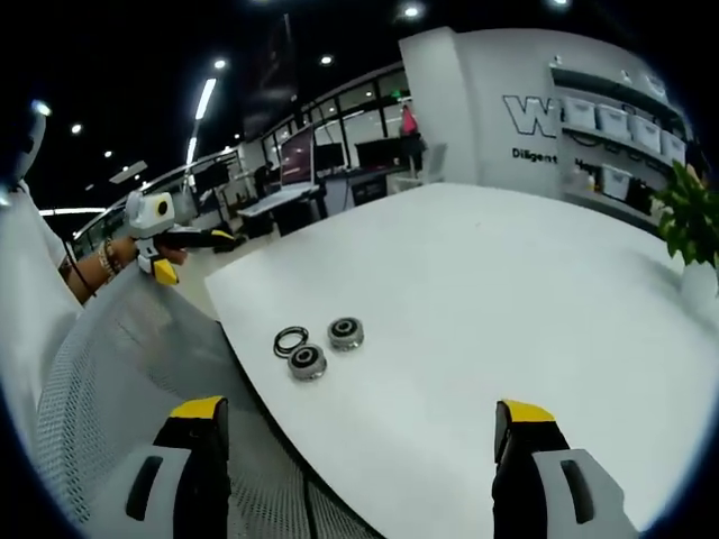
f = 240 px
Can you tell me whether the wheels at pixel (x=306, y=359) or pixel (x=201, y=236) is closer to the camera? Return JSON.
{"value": "wheels at pixel (x=306, y=359)"}
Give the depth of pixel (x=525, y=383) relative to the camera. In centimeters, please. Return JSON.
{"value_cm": 18.1}
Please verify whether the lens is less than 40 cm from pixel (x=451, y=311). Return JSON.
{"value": true}
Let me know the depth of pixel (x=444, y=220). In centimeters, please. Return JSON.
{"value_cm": 59.4}
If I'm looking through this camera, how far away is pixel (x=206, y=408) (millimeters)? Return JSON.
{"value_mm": 79}
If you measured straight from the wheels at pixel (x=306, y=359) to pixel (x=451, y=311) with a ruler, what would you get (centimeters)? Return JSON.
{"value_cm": 18.8}
